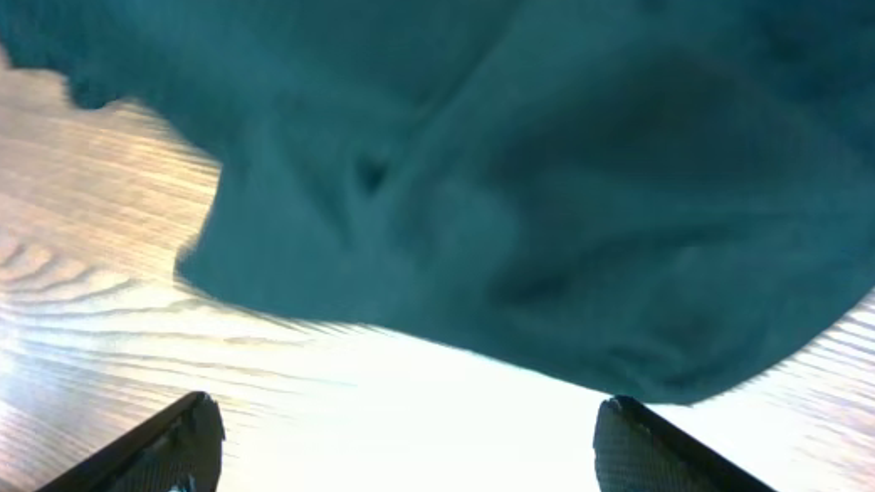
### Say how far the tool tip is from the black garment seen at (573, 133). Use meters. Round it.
The gap between the jaw tips and the black garment is about 0.15 meters.

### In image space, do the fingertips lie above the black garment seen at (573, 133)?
No.

